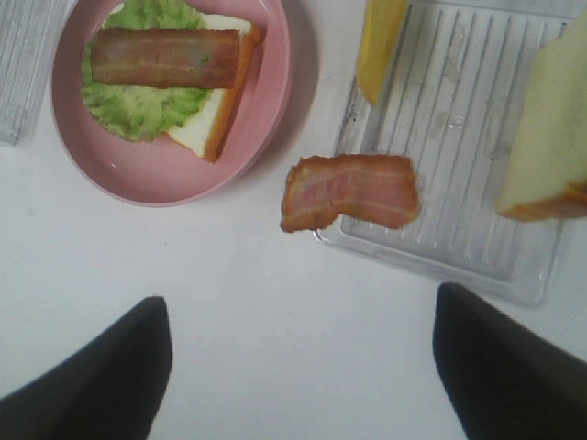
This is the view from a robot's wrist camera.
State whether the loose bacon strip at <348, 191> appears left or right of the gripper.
Pretty sure it's right.
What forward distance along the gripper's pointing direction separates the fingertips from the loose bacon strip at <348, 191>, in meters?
0.190 meters in the pointing direction.
